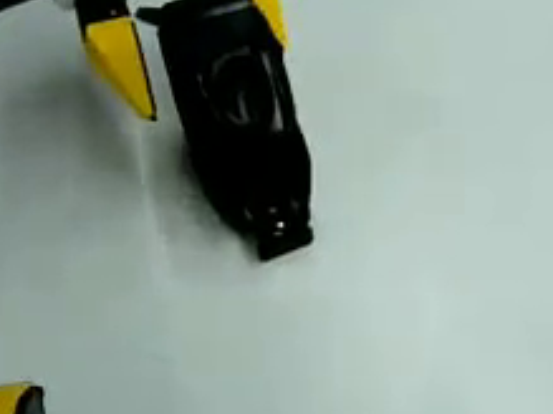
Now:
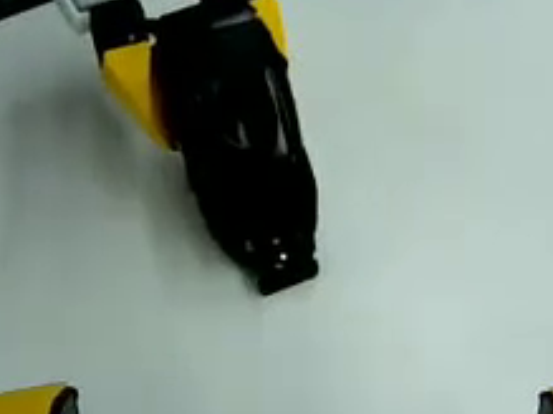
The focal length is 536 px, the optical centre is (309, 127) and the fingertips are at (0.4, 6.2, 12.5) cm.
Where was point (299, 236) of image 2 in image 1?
[294, 205]
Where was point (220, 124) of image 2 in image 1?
[222, 102]
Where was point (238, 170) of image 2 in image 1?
[236, 144]
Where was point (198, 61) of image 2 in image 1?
[199, 47]
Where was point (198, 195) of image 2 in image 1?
[197, 170]
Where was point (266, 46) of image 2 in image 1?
[263, 32]
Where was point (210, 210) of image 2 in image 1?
[210, 184]
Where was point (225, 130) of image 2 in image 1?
[227, 107]
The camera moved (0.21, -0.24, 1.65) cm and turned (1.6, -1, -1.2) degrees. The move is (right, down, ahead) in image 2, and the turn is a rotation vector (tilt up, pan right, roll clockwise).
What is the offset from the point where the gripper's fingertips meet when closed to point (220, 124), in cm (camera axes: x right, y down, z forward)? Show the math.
In image 1: (222, 102)
Lens distortion: too large to triangulate
Depth by eye ≈ 20.2 cm
Right of the camera = (x − centre x) × depth / focal length = (220 − 309) × 20.2 / 536 = -3.4 cm
Down from the camera = (y − centre y) × depth / focal length = (124 − 127) × 20.2 / 536 = -0.1 cm
From the fingertips = (right, down, depth) − fingertips = (-3.4, -0.1, 20.2) − (0.4, 6.2, 12.5) = (-3.8, -6.3, 7.7) cm
Would closing now pinch that exact spot? no
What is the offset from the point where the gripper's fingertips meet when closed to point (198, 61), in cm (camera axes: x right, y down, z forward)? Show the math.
In image 1: (199, 47)
Lens distortion: small
Without the rotation = (199, 47) rotated by (-1.6, 1, 1.2) degrees = (211, 60)
Parallax in x = 211 − 198 = 13 px
Pixels from centre = 211 − 309 = -98 px
Depth = (focal length × move right − pixels from centre × move ahead) / parallax = (536 × 0.21 − (-98) × 1.65) / 13 = (112.56 − (-161.7)) / 13 = 274.26 / 13 = 21.1 cm
Right of the camera = (x − centre x) × depth / focal length = (198 − 309) × 21.1 / 536 = -4.4 cm
Down from the camera = (y − centre y) × depth / focal length = (61 − 127) × 21.1 / 536 = -2.6 cm
From the fingertips = (right, down, depth) − fingertips = (-4.4, -2.6, 21.1) − (0.4, 6.2, 12.5) = (-4.8, -8.8, 8.6) cm
Would closing now pinch that exact spot? no
